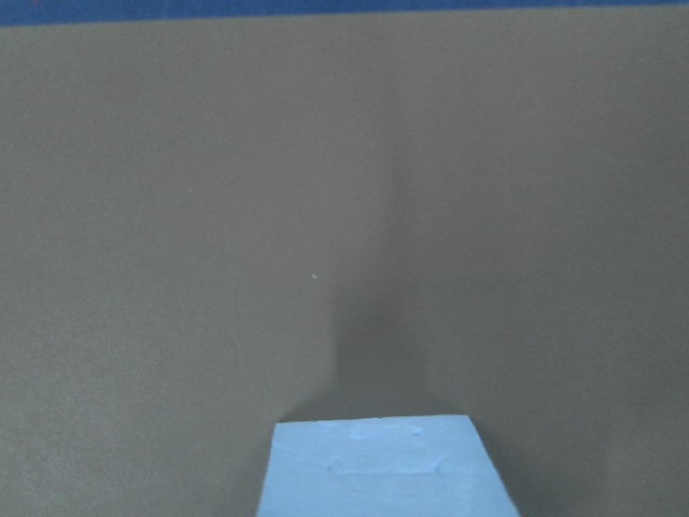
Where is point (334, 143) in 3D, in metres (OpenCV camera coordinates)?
(-0.003, -0.035, 0.148)

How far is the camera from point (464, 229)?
153 mm

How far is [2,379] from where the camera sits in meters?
0.160

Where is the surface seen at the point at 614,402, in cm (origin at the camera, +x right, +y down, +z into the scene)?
(8.8, 4.6, 16.3)

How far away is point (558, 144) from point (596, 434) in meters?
0.096

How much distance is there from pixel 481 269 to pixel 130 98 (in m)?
0.116

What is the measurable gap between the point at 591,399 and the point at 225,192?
0.440 feet

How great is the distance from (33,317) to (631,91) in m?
0.194

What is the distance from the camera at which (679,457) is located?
167mm

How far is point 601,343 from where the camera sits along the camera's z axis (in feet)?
0.523

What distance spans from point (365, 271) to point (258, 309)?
35mm

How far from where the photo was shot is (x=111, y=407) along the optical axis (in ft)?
0.532

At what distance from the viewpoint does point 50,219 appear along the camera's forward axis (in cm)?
15.1

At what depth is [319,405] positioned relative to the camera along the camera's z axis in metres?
0.162

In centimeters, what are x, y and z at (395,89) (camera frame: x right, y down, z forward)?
(1.5, -5.0, 14.5)

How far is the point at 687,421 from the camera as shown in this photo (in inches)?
6.48

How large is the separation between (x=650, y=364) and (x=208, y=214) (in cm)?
14.8

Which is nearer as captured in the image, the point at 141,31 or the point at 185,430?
the point at 141,31

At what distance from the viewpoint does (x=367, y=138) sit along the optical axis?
0.483ft
